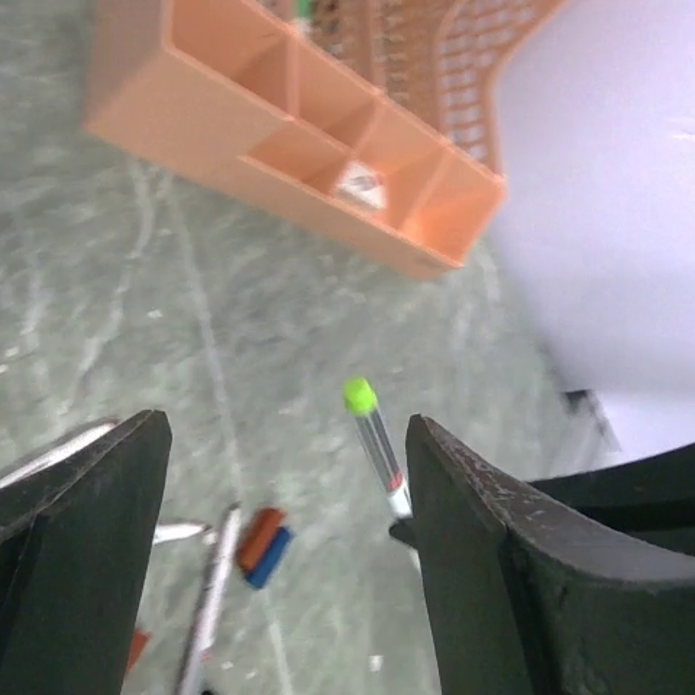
### Tapping the held pen near <377, 442> on its left side as the camera sees it: will that move the held pen near <377, 442> away from the blue cap near <270, 561>?
yes

### If you swept your eyes up from the bottom edge of the picture, which of the held pen near <377, 442> or the blue cap near <270, 561> would you come to first?
the blue cap

